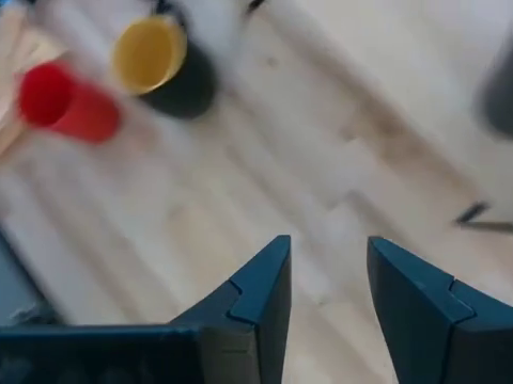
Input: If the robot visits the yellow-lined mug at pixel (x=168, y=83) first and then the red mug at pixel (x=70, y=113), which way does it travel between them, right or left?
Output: left
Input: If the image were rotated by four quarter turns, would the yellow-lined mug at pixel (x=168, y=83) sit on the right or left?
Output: left
